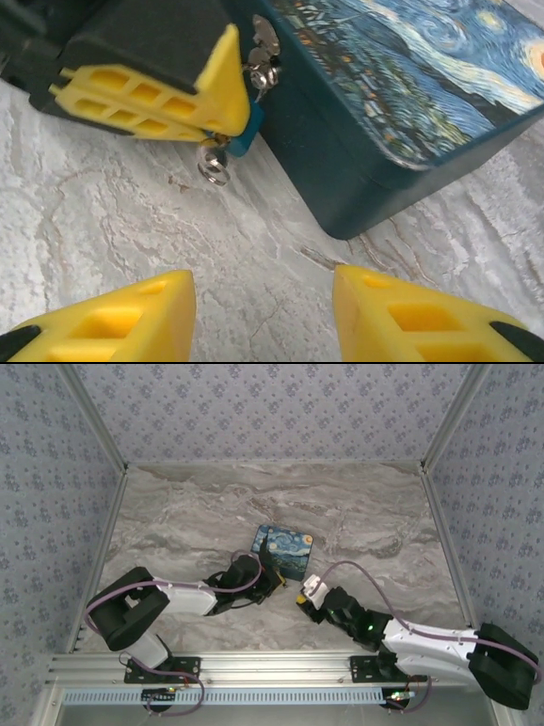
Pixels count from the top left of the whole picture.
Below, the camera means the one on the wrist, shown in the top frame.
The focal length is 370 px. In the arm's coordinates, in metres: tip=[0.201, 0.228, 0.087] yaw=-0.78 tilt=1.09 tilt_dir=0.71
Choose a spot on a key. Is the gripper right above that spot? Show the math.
Key: pixel (213, 164)
Where the gripper would land: (237, 336)
Gap right in the image ≈ -0.015 m
Gap up in the image ≈ 0.052 m
Image right, in the arm's axes = (cos(yaw), sin(yaw)) = (cos(-0.78), sin(-0.78)) = (0.711, -0.703)
Image up, in the arm's axes = (-sin(yaw), cos(yaw)) = (0.703, 0.711)
Move = gap right × image right + gap up × image up = -0.015 × (0.711, -0.703) + 0.052 × (0.703, 0.711) = (0.026, 0.048) m
New position = tip + move = (0.201, 0.228) + (0.026, 0.048) = (0.227, 0.276) m
Length of the move = √(0.026² + 0.048²) = 0.055 m
Lined up (within 0.02 m)? 0.055 ≥ 0.02, so no
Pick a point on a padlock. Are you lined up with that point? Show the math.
Padlock: pixel (253, 121)
Where the gripper would land: (237, 336)
Gap right in the image ≈ 0.000 m
Gap up in the image ≈ 0.075 m
Image right, in the arm's axes = (cos(yaw), sin(yaw)) = (cos(-0.78), sin(-0.78)) = (0.711, -0.703)
Image up, in the arm's axes = (-sin(yaw), cos(yaw)) = (0.703, 0.711)
Move = gap right × image right + gap up × image up = 0.000 × (0.711, -0.703) + 0.075 × (0.703, 0.711) = (0.053, 0.053) m
New position = tip + move = (0.201, 0.228) + (0.053, 0.053) = (0.254, 0.281) m
Length of the move = √(0.053² + 0.053²) = 0.075 m
Lined up (within 0.02 m)? 0.075 ≥ 0.02, so no
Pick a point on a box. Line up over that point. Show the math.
Box: pixel (400, 43)
Where the gripper would land: (237, 336)
Gap right in the image ≈ 0.059 m
Gap up in the image ≈ 0.099 m
Image right, in the arm's axes = (cos(yaw), sin(yaw)) = (cos(-0.78), sin(-0.78)) = (0.711, -0.703)
Image up, in the arm's axes = (-sin(yaw), cos(yaw)) = (0.703, 0.711)
Move = gap right × image right + gap up × image up = 0.059 × (0.711, -0.703) + 0.099 × (0.703, 0.711) = (0.112, 0.029) m
New position = tip + move = (0.201, 0.228) + (0.112, 0.029) = (0.313, 0.257) m
Length of the move = √(0.112² + 0.029²) = 0.116 m
Lined up already (within 0.02 m)? 0.116 ≥ 0.02, so no
